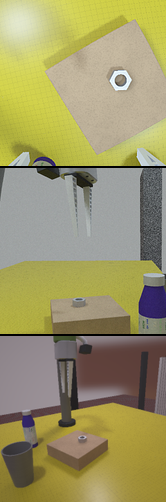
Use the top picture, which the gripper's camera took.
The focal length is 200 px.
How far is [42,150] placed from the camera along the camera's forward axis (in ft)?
1.107

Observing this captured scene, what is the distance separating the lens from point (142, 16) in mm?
300

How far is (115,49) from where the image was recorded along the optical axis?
0.269 m

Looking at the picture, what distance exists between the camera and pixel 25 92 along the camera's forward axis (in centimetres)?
32.2

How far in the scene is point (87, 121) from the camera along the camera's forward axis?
285 millimetres

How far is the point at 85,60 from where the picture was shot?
0.892ft

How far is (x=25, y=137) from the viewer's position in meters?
0.334

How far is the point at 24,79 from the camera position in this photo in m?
0.319

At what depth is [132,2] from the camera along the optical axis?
29.7 centimetres
